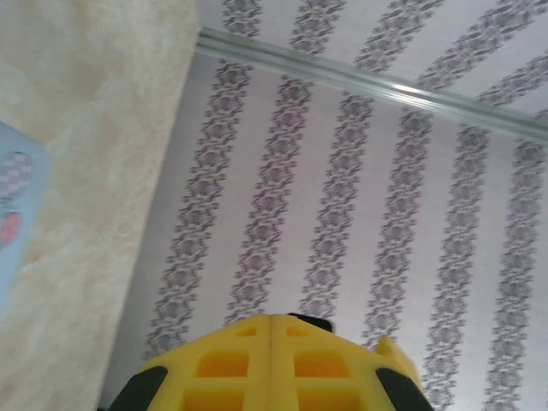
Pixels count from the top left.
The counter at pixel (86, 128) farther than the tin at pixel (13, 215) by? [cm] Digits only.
18.5
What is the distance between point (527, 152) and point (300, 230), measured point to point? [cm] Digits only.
54.6
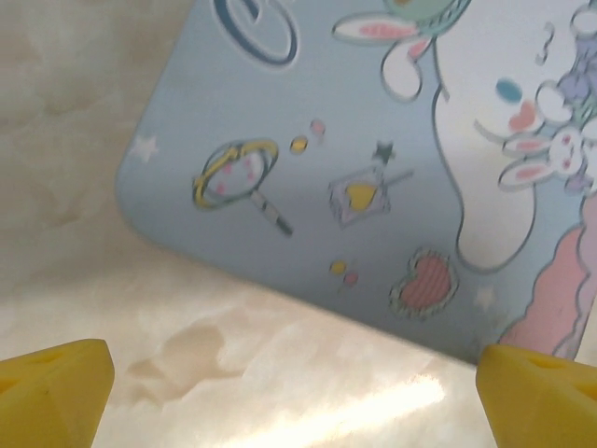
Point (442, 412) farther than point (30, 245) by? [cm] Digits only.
2.7
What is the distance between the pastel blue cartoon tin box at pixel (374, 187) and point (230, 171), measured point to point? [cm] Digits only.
3.4
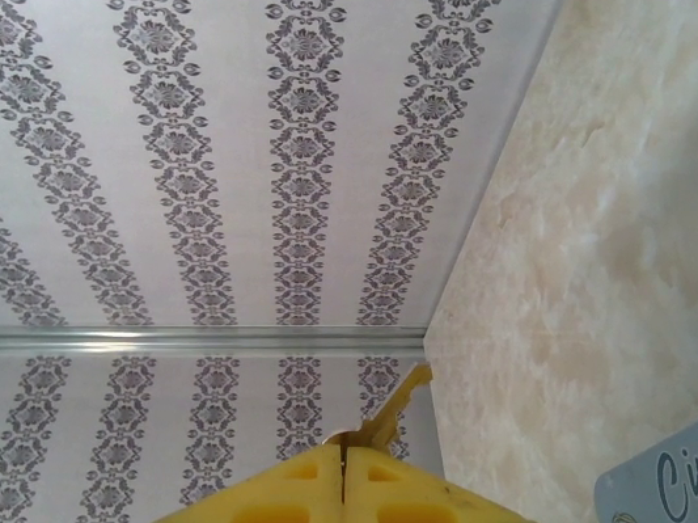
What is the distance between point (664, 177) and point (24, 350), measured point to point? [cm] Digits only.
90.5
